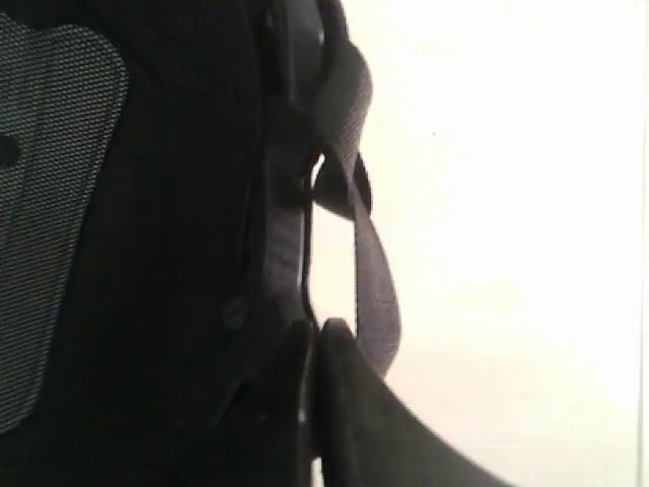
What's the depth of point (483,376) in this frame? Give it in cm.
32.3 cm
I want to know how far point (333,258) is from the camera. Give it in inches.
11.5 in
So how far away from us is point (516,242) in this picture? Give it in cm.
34.4 cm
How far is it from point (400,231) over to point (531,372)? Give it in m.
0.135 m
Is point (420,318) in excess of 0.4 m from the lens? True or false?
False
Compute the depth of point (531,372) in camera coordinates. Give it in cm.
33.8 cm
